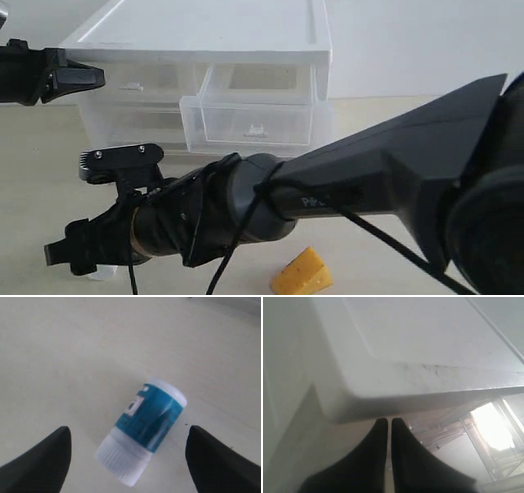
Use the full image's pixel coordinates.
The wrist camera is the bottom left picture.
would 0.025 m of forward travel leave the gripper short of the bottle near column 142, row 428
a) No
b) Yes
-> a
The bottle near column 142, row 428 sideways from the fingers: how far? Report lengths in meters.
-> Right: 0.009 m
